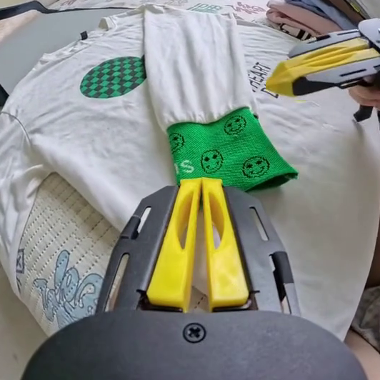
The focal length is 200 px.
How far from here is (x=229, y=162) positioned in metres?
0.200

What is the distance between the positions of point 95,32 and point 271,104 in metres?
0.495

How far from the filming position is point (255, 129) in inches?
8.25

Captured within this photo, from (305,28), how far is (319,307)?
1.993 ft

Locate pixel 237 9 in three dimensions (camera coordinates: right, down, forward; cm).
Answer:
(14.4, -56.3, 45.9)

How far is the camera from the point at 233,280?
68 millimetres

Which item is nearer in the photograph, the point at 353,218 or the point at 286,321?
the point at 286,321

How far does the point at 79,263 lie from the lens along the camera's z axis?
18.3 cm

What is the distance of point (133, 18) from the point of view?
0.413 m

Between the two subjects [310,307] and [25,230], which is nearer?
[310,307]

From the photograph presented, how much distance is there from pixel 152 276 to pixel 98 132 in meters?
0.223

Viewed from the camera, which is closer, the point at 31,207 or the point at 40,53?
the point at 31,207

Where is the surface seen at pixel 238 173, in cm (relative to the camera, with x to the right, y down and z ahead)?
(4.7, -1.6, 19.2)

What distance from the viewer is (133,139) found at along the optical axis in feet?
0.748

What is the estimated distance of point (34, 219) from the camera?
208 millimetres

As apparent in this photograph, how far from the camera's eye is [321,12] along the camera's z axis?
0.331 m

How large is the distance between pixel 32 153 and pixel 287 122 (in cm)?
35.7

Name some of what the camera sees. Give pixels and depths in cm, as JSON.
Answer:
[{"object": "green cuff", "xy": [229, 151], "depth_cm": 20.7}, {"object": "white long sleeve", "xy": [90, 140], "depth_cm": 23.2}, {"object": "bed", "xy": [68, 269], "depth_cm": 18.1}]
